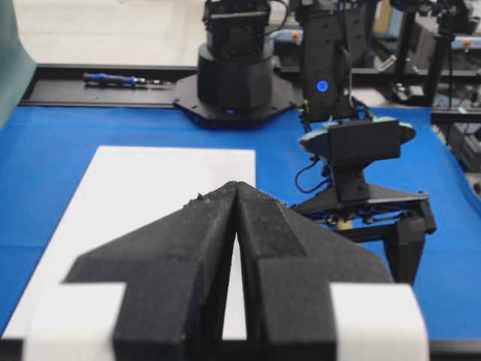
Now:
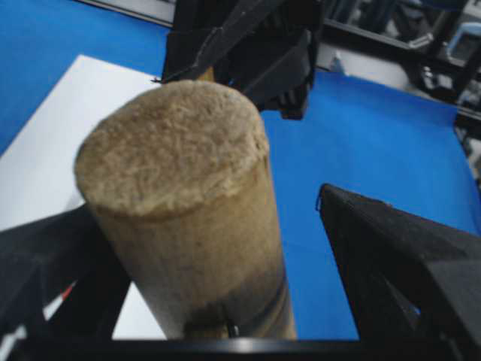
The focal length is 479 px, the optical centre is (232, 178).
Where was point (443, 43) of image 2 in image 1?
[407, 59]
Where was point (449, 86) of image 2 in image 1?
[421, 93]
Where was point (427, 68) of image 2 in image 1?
[399, 84]
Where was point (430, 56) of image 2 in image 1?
[398, 73]
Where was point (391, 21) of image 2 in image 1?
[376, 57]
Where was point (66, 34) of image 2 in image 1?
[84, 134]
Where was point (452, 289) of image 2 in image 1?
on the gripper
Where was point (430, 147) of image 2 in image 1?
[413, 146]
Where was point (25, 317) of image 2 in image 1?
on the gripper
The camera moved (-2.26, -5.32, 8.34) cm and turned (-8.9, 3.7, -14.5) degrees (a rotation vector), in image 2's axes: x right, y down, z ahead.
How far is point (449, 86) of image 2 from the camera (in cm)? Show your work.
In image 1: (421, 93)
Lens distortion: small
Corrected for the turn = (421, 93) rotated by (8.9, -3.7, 14.5) degrees = (416, 65)
Shift in x = 416 - 449 = -33 px
Pixels from centre = 416 - 232 = 184 px
Depth = (focal length * move right - pixels from centre * move ahead) / shift = (479 * (-2.26) - 184 * 8.34) / (-33) = (-1082.54 - 1534.56) / (-33) = -2617.1 / (-33) = 79.3 cm
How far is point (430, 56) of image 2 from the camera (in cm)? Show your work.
In image 1: (398, 73)
Lens distortion: small
Corrected for the turn = (398, 73) rotated by (8.9, -3.7, 14.5) degrees = (401, 39)
Shift in x = 401 - 430 = -29 px
Pixels from centre = 401 - 232 = 169 px
Depth = (focal length * move right - pixels from centre * move ahead) / shift = (479 * (-2.26) - 169 * 8.34) / (-29) = (-1082.54 - 1409.46) / (-29) = -2492 / (-29) = 85.9 cm
